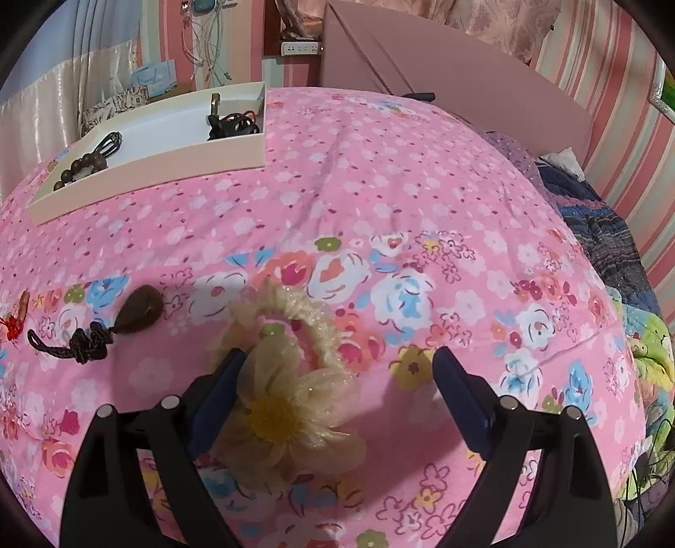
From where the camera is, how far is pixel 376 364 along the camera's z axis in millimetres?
121

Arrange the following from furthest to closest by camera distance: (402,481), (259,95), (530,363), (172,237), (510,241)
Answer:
(259,95) > (510,241) > (172,237) > (530,363) > (402,481)

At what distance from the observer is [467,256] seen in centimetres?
17.3

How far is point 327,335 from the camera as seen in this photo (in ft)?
0.356

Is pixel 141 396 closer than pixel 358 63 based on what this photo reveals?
Yes

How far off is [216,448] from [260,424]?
29 mm

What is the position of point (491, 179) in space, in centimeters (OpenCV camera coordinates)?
(18.2, -11.6, 25.4)

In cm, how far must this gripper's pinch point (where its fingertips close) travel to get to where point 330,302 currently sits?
2.6

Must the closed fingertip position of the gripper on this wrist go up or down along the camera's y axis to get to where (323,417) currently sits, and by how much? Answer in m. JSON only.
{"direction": "down", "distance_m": 0.019}

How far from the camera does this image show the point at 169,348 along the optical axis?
4.47 inches

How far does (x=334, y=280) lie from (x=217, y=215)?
10.3 centimetres

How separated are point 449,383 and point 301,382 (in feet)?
0.195

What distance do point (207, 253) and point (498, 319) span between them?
19.5cm

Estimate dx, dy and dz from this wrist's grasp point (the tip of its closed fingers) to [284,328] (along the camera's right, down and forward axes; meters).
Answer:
(-0.024, -0.015, -0.022)

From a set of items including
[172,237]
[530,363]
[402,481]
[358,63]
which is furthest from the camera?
[358,63]

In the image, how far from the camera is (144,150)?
0.236 metres

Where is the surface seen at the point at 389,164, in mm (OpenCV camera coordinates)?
(50, -109, 233)

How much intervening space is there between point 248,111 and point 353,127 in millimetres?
130

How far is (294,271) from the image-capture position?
0.150 metres

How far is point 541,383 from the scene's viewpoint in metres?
0.120

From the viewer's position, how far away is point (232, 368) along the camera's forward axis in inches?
3.56

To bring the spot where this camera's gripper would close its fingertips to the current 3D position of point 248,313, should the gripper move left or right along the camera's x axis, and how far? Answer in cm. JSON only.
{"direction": "left", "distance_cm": 4.1}

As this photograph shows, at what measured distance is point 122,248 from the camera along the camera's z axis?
0.484ft

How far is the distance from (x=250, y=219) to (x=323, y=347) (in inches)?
4.49

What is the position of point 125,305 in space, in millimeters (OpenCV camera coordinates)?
(-127, 17, 117)

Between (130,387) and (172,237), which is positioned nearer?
(130,387)
